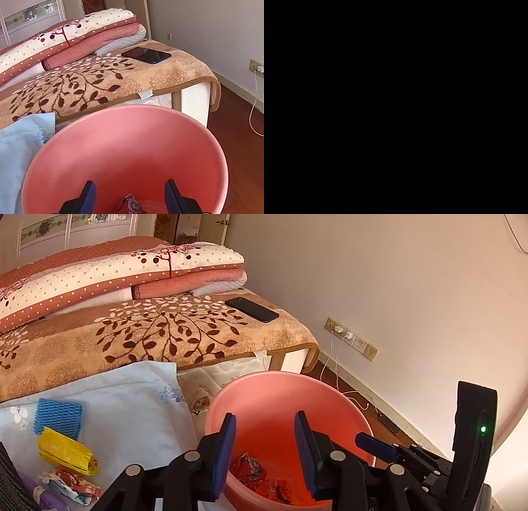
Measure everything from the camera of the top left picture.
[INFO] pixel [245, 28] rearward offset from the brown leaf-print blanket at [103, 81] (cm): 55
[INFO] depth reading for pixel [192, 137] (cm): 21
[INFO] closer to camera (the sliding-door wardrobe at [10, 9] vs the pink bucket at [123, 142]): pink bucket
